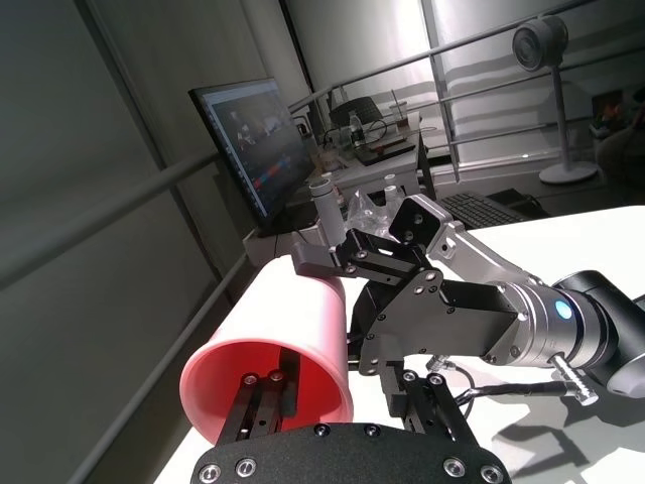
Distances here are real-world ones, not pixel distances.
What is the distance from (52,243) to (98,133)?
554 mm

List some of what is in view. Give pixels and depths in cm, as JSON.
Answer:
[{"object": "monitor", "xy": [253, 141], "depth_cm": 110.7}, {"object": "cup", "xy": [283, 344], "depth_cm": 13.3}]

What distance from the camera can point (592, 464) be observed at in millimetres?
296

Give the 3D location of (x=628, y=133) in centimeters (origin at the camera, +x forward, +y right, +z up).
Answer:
(210.9, 166.7, 58.0)

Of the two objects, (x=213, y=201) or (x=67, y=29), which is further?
(x=213, y=201)

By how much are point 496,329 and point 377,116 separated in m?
3.135

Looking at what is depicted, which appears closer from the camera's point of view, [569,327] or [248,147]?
[569,327]

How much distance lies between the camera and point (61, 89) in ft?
3.316

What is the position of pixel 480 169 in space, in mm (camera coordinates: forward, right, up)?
(3183, 1303, 577)

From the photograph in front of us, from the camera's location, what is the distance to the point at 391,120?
2375 mm

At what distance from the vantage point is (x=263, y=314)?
14.9cm

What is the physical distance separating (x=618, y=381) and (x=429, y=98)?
3150 mm

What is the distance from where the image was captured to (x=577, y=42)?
8.516 feet

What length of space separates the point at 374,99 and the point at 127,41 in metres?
2.295

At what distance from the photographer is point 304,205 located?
1.459m

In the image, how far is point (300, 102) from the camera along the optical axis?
7.873ft

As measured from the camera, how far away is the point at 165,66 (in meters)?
1.466

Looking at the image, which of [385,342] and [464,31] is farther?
[464,31]
